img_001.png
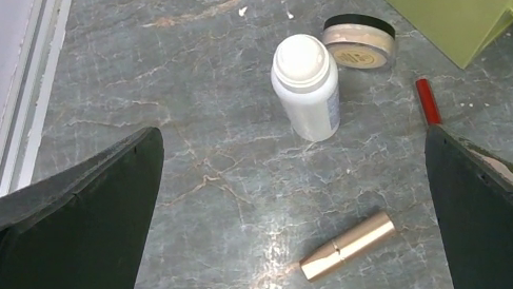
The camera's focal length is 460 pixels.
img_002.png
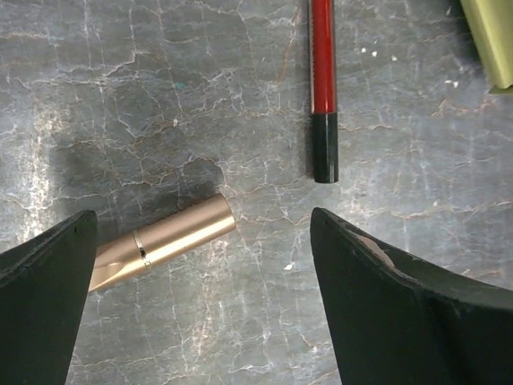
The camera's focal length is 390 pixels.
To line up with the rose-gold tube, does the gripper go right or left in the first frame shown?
right

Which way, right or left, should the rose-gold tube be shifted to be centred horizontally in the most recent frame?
right

